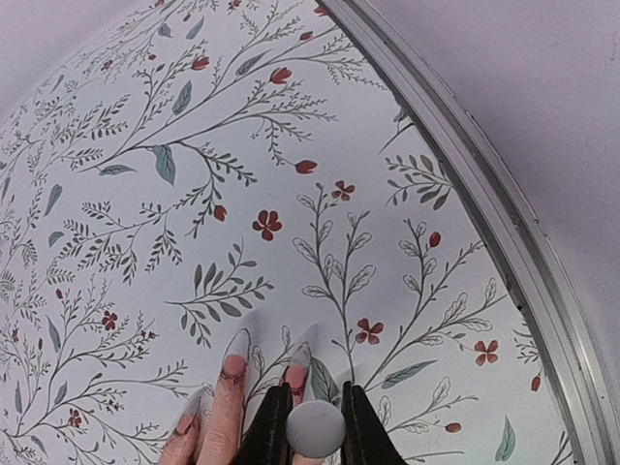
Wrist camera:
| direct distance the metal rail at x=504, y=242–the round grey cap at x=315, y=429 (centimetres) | 16.0 |
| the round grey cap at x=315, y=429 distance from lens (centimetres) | 6.7 |
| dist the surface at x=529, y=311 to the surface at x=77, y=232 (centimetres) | 31.5 |
